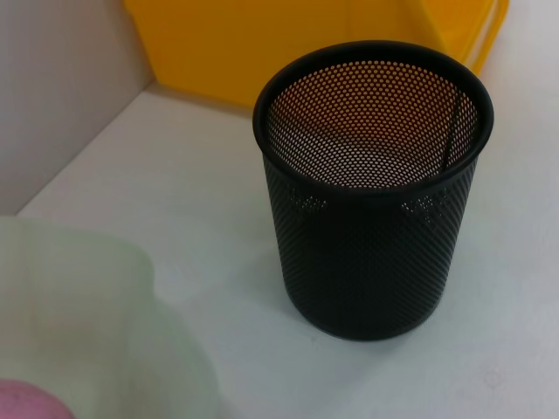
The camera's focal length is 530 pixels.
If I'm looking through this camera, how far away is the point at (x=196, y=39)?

Its depth is about 321 millimetres.

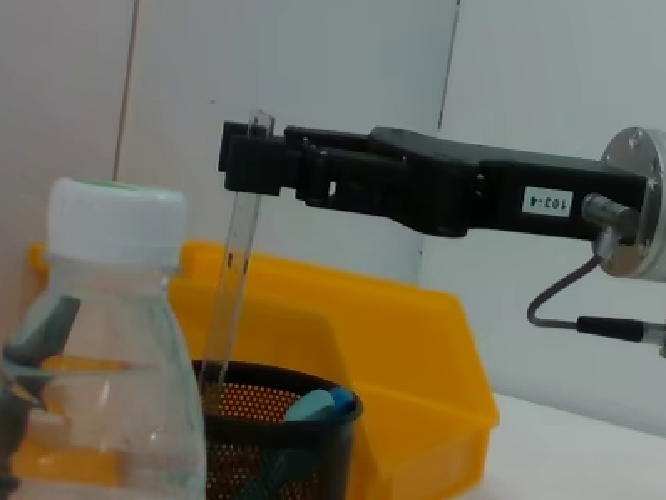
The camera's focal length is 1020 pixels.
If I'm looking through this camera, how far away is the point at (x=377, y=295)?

Its depth is about 572 millimetres.

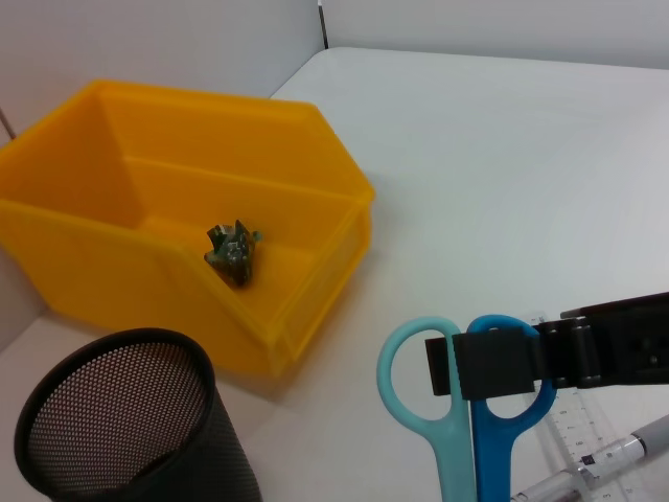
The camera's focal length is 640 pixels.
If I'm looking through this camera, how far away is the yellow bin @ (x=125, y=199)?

Its depth is about 498 millimetres.

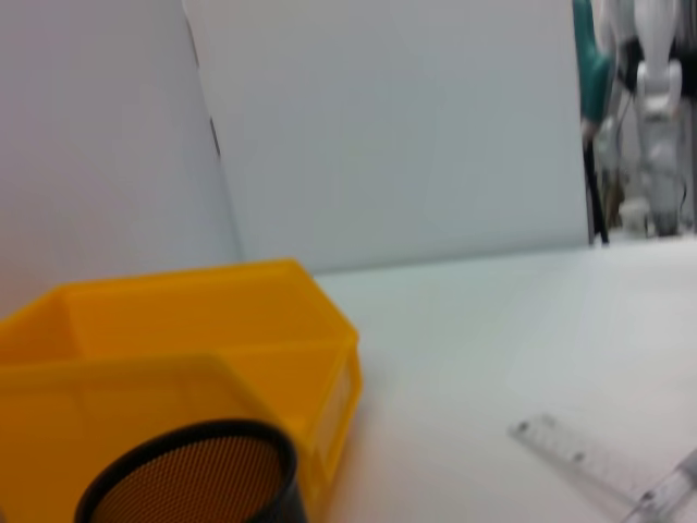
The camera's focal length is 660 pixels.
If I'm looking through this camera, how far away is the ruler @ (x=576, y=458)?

Its depth is about 380 millimetres.

